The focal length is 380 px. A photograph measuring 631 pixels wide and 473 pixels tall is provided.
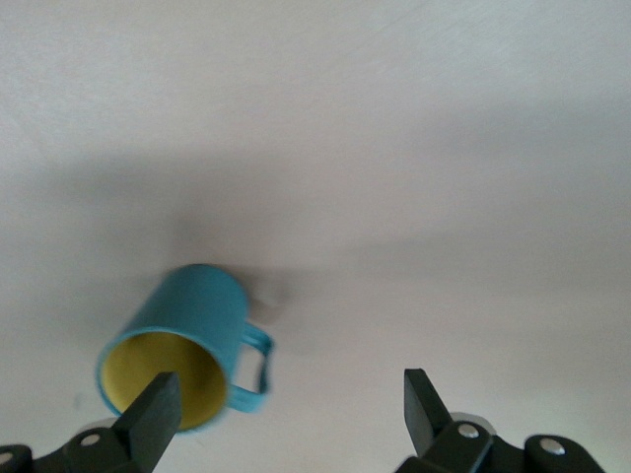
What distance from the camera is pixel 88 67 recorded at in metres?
0.250

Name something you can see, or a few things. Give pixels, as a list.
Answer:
- cup [191,340]

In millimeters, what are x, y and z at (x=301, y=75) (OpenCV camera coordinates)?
(-11, -112, 261)

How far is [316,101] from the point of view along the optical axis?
0.267 metres

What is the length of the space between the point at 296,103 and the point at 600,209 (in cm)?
25.2

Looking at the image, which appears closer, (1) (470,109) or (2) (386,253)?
(1) (470,109)

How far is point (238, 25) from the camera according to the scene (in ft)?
0.820

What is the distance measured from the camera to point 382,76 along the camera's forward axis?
26.3cm

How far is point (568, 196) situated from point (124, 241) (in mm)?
346

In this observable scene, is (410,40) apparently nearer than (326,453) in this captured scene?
Yes

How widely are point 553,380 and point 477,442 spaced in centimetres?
32.6

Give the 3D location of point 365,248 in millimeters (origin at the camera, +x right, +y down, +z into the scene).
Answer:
(38, 9, 306)

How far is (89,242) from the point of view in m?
0.291

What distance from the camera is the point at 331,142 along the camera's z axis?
0.277 meters

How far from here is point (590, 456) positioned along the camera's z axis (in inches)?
3.63

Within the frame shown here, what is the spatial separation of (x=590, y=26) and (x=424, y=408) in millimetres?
283

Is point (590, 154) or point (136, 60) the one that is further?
point (590, 154)

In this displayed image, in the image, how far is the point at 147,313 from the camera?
0.231 metres
